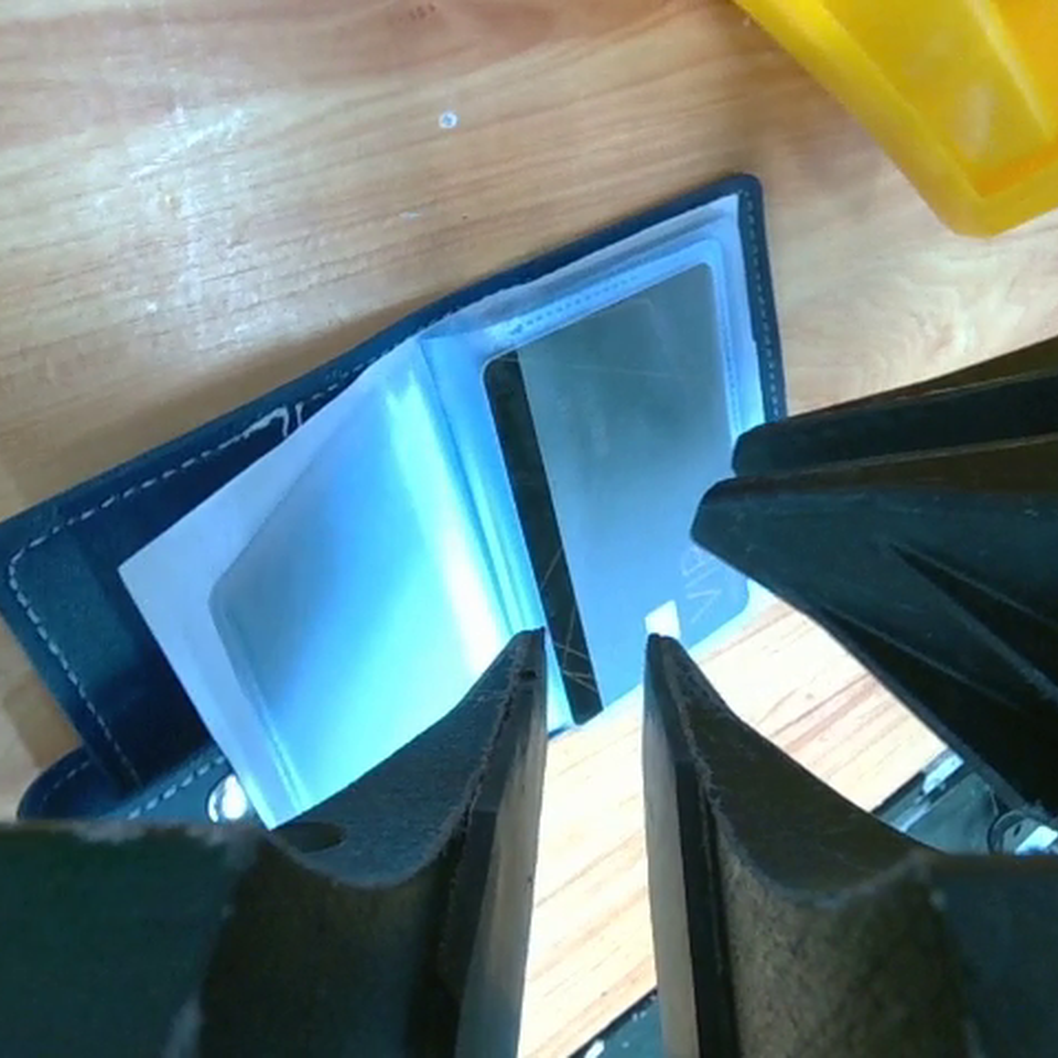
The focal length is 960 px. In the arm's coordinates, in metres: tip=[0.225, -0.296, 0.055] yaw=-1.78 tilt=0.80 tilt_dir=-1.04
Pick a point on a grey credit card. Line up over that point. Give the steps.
Grey credit card: pixel (627, 402)
Spot straight below the gripper: (468, 569)
Gap right in the picture ≈ 0.033 m
Gap up in the picture ≈ 0.027 m
Picture right, in the arm's axes = (cos(yaw), sin(yaw)) = (cos(-1.78), sin(-1.78)) = (-0.208, -0.978)
Picture up, in the arm's axes = (-sin(yaw), cos(yaw)) = (0.978, -0.208)
Move = gap right × picture right + gap up × picture up = 0.033 × (-0.208, -0.978) + 0.027 × (0.978, -0.208) = (0.020, -0.038) m
Target = tip + move = (0.225, -0.296) + (0.020, -0.038) = (0.245, -0.334) m
Length of the move = √(0.020² + (-0.038)²) = 0.043 m
Lined up to begin with (within 0.02 m)? 0.043 ≥ 0.02, so no
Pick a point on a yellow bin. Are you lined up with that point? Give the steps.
Yellow bin: pixel (1015, 98)
Spot straight below the gripper: (468, 569)
Gap right in the picture ≈ 0.098 m
Gap up in the picture ≈ 0.083 m
Picture right, in the arm's axes = (cos(yaw), sin(yaw)) = (cos(-1.78), sin(-1.78)) = (-0.208, -0.978)
Picture up, in the arm's axes = (-sin(yaw), cos(yaw)) = (0.978, -0.208)
Move = gap right × picture right + gap up × picture up = 0.098 × (-0.208, -0.978) + 0.083 × (0.978, -0.208) = (0.061, -0.113) m
Target = tip + move = (0.225, -0.296) + (0.061, -0.113) = (0.286, -0.409) m
Length of the move = √(0.061² + (-0.113)²) = 0.128 m
Lined up (within 0.02 m)? 0.128 ≥ 0.02, so no
